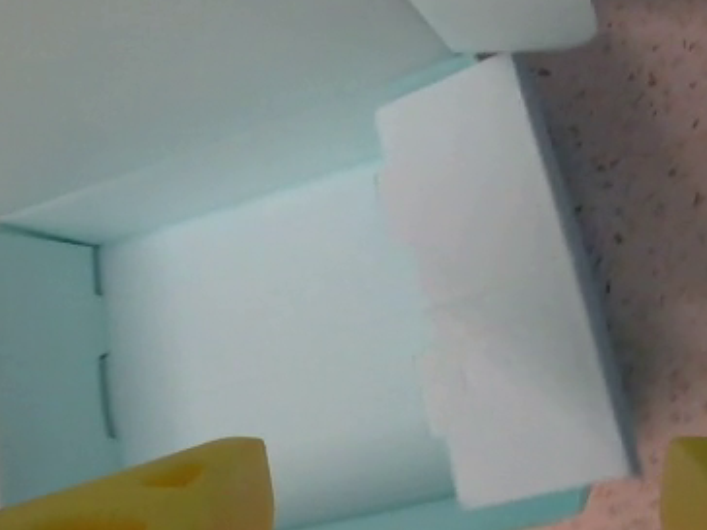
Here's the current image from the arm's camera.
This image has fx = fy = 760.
Is the gripper going to be short of the paper box at pixel <168, 8> even after moving 49 mm in the direction it points? Reply YES or NO.
Answer:
YES
side-to-side offset of the paper box at pixel <168, 8> from fingertips
Reply in plain English.
Answer:
The left/right displacement of the paper box at pixel <168, 8> relative to the tool tip is 52 mm left.
In the gripper's frame of reference, is the paper box at pixel <168, 8> up or down from the jaws' axis, and how much? Reply in plain English.
Answer:
The up/down offset of the paper box at pixel <168, 8> from the tool axis, in the gripper's frame, is 42 mm up.
